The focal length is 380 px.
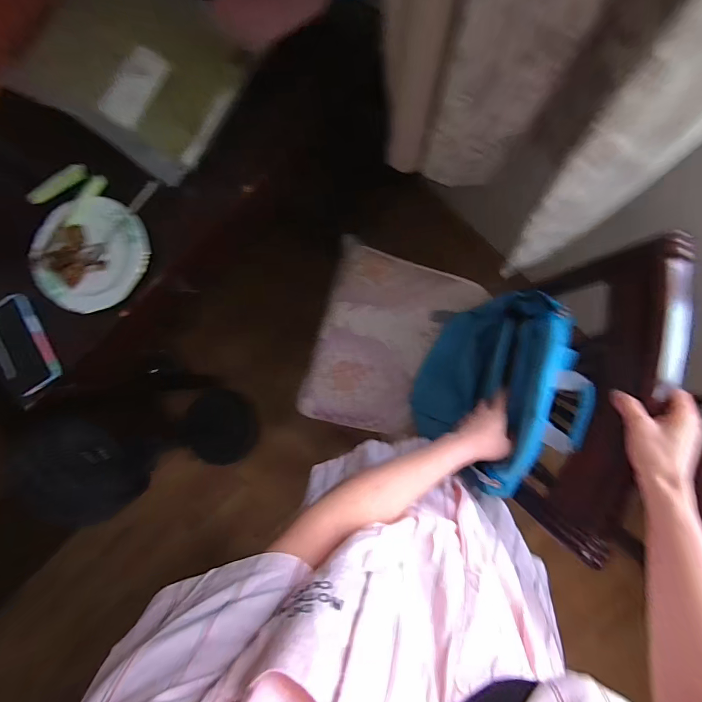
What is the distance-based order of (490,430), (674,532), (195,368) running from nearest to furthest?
(674,532) → (490,430) → (195,368)

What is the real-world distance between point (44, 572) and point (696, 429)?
6.003 feet

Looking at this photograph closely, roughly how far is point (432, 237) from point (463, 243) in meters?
0.099

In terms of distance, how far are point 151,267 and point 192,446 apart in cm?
112.5

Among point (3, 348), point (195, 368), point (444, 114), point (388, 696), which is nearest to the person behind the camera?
point (388, 696)

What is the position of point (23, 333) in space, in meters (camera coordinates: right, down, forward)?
(-0.576, -0.030, 0.665)

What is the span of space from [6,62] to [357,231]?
0.895m

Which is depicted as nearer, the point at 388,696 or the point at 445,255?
the point at 388,696

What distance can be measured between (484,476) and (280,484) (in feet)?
4.609

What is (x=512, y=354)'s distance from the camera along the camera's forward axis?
23.83 inches

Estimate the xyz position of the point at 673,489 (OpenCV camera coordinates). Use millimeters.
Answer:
(327, 140, 384)

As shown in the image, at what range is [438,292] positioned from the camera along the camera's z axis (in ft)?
3.000

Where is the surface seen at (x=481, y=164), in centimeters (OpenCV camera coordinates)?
(22.9, -32.8, 66.7)

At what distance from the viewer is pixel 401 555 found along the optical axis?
0.331 meters

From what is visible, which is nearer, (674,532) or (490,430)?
(674,532)

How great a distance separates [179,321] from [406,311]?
95.8 cm

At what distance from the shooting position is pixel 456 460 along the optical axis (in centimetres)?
46.9

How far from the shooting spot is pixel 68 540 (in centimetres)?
131.8

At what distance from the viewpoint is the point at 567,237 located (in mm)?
583

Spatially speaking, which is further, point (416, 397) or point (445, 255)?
point (445, 255)

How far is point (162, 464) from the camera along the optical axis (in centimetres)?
150.8

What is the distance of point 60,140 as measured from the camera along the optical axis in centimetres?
74.8

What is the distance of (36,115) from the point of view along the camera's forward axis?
0.705 m
